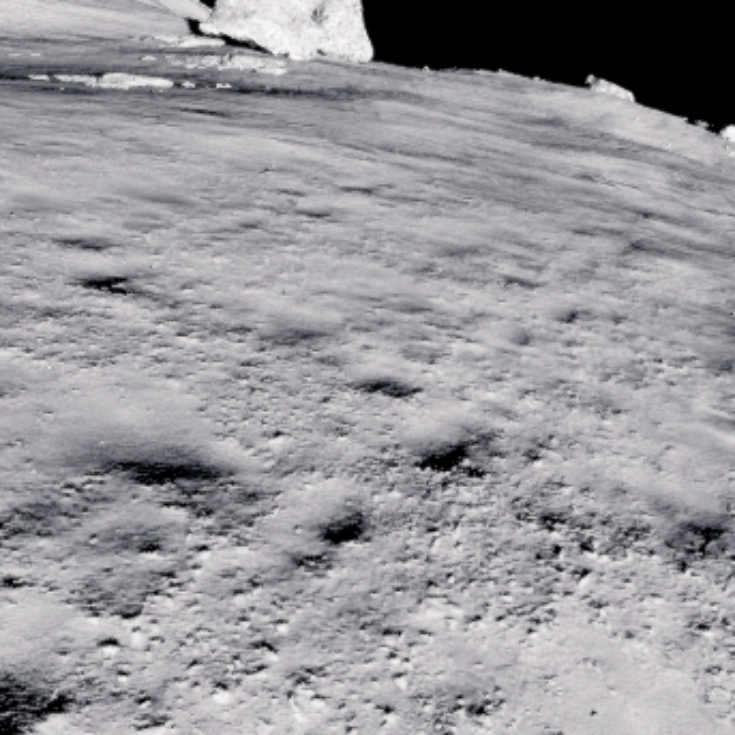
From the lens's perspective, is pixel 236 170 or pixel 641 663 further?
pixel 236 170

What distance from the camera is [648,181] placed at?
71.2 feet

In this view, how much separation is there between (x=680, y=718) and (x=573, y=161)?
66.3 feet

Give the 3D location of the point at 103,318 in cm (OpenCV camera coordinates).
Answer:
(-258, -50, 667)

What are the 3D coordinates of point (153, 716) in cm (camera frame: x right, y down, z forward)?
(-106, 172, 351)

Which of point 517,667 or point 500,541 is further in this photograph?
point 500,541

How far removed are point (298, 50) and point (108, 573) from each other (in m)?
41.7

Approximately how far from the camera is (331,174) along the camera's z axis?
12.9 meters

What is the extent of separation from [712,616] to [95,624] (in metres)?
4.18

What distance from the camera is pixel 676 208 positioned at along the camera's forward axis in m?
18.7

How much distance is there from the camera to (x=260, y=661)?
3.92 metres

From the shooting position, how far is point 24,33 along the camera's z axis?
3593cm

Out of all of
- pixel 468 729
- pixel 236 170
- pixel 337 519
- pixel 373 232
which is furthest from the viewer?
pixel 236 170

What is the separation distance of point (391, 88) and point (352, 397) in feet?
106

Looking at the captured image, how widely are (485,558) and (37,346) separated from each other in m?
4.20

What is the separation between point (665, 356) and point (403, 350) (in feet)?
12.5

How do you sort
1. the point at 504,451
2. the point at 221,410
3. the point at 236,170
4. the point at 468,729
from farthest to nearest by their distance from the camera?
the point at 236,170 → the point at 504,451 → the point at 221,410 → the point at 468,729

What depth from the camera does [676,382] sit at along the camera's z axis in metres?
8.34

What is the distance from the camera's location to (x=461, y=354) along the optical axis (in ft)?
25.1

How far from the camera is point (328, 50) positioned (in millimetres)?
51747

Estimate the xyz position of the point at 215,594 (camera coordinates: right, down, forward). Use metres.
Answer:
(-0.92, 1.36, 4.22)

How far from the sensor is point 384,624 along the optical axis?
4342mm

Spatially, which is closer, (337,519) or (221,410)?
(337,519)
